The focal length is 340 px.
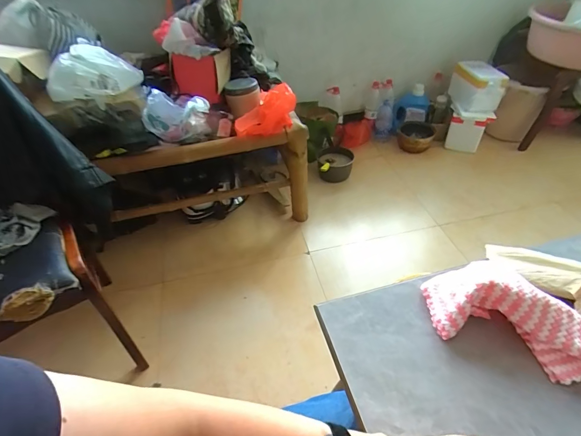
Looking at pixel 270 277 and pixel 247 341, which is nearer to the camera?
pixel 247 341

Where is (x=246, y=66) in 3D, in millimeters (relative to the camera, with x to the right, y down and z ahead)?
(-178, -613, 1388)

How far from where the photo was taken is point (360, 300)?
534 mm

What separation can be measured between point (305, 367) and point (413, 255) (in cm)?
65.6

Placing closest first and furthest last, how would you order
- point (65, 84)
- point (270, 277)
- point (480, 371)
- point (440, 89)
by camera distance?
point (480, 371) → point (65, 84) → point (270, 277) → point (440, 89)

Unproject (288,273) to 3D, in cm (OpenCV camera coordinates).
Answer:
(-0.9, 21.4, 132.8)

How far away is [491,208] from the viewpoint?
1546 mm

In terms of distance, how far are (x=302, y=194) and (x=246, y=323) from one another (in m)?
0.54

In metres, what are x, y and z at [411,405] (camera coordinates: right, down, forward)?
(0.149, 0.232, 0.424)

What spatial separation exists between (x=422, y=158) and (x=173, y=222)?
1305 mm

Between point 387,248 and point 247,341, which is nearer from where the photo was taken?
point 247,341

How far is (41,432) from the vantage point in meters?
0.20

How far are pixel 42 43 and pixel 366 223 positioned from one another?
1.36 meters

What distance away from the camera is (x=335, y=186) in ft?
5.70

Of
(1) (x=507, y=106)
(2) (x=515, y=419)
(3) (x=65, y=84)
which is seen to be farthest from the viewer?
(1) (x=507, y=106)

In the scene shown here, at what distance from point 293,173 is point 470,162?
1077 millimetres

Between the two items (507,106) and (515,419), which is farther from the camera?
(507,106)

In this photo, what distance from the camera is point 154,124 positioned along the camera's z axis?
1102 mm

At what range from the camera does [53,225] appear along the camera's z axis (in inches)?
35.41

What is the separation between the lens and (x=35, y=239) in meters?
0.86

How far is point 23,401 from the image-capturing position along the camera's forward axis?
0.652ft

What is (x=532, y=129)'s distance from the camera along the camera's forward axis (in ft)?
5.98

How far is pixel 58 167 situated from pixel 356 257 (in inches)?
41.46
